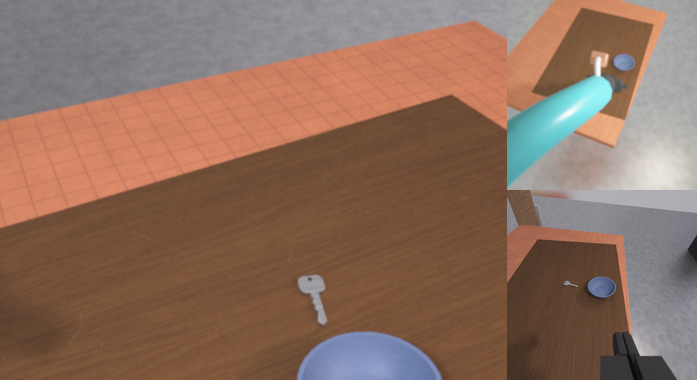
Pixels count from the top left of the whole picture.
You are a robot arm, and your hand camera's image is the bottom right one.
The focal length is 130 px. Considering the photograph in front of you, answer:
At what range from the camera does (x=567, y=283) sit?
43.3 centimetres

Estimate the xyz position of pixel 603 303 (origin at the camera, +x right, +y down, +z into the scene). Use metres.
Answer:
(0.005, 0.056, 0.392)

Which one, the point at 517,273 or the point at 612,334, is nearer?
the point at 612,334

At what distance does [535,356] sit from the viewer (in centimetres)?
28.3

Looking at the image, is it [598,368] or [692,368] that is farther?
[692,368]

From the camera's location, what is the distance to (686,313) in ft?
4.824

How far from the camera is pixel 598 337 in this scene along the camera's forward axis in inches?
12.61

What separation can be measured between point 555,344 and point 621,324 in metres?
0.174

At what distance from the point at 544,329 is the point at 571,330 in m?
0.067

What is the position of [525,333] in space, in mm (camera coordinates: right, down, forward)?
(-187, 118, 315)

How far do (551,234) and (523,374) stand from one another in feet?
1.991

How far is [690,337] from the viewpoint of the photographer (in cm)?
128.0

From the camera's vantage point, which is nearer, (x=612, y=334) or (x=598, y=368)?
(x=598, y=368)

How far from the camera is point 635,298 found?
5.111 ft

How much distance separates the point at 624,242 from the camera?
2492 mm

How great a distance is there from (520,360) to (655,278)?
72.70 inches

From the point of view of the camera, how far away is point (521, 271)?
1.508 ft
